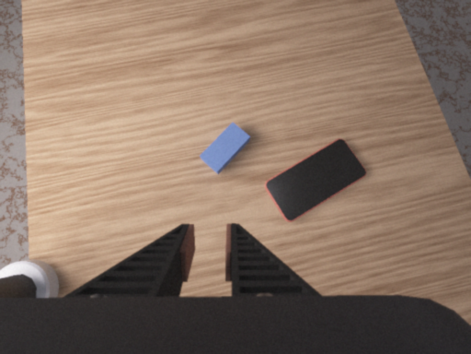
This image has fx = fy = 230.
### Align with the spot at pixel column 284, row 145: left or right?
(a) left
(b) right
b

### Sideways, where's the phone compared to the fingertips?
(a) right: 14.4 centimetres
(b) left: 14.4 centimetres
a

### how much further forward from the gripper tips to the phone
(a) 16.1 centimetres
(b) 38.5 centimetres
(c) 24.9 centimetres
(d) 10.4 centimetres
c

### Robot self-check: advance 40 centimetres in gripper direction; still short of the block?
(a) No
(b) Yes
a

